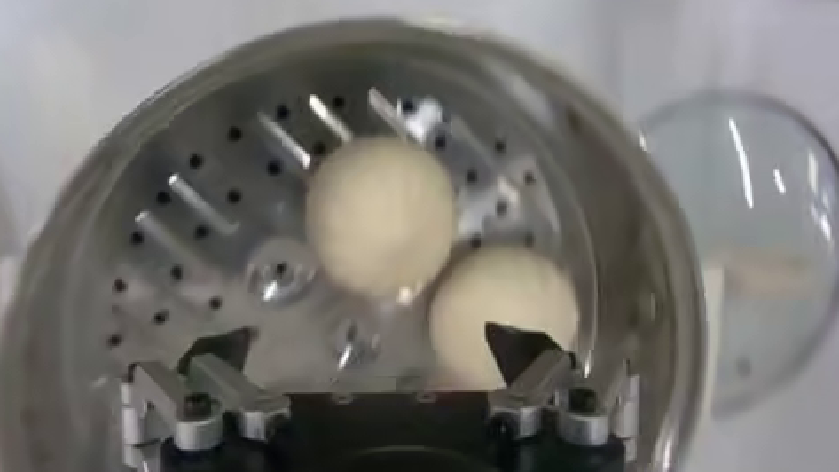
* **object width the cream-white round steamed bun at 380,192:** 6.8 cm
